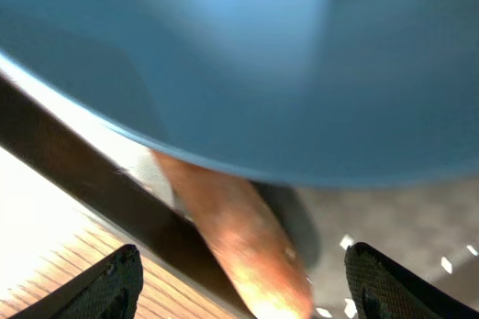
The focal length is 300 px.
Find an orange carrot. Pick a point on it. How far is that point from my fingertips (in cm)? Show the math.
Where the fingertips would meet: at (238, 260), depth ~ 9.5 cm
Orange carrot: at (245, 236), depth ~ 10.0 cm
Ahead = object depth - fingertip depth = 10.0 - 9.5 = 0.5 cm
Right of the fingertips ~ 0.2 cm
Down from the fingertips ~ -0.6 cm
Total distance = sqrt(ahead**2 + right**2 + down**2) = sqrt(0.5**2 + 0.2**2 + (-0.6)**2) = 0.8 cm
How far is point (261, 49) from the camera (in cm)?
9.2
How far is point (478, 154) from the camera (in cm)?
6.7
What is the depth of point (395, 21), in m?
0.094
